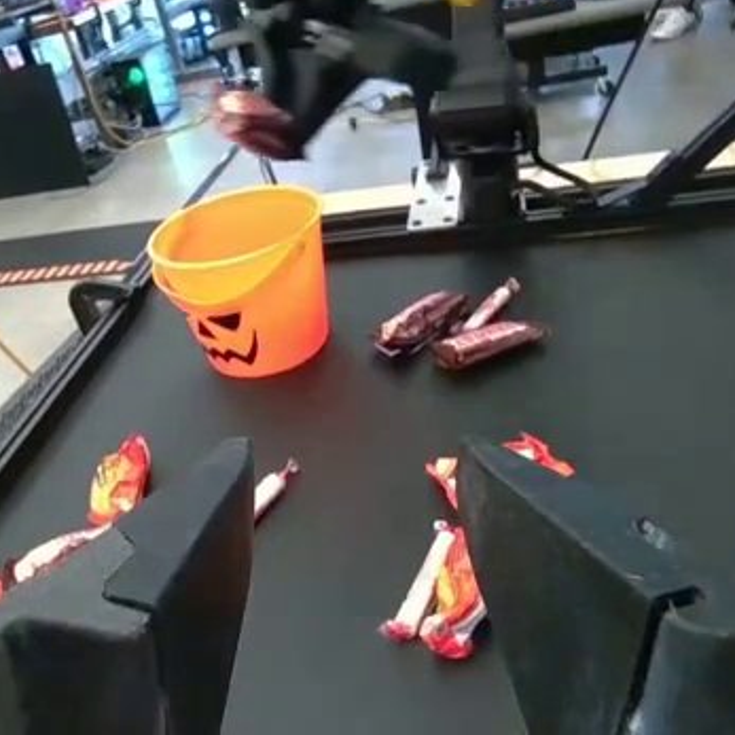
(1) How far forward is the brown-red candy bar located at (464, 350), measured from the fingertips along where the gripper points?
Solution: ~385 millimeters
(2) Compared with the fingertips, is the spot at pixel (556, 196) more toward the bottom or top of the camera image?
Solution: top
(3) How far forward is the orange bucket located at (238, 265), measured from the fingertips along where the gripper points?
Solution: ~398 millimeters
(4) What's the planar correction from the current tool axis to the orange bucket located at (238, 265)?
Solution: left 52 millimeters, down 51 millimeters
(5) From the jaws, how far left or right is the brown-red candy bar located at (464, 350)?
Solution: right 116 millimeters
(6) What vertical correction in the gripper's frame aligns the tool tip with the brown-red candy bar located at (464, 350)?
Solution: down 112 millimeters
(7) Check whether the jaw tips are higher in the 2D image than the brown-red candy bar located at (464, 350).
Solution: no
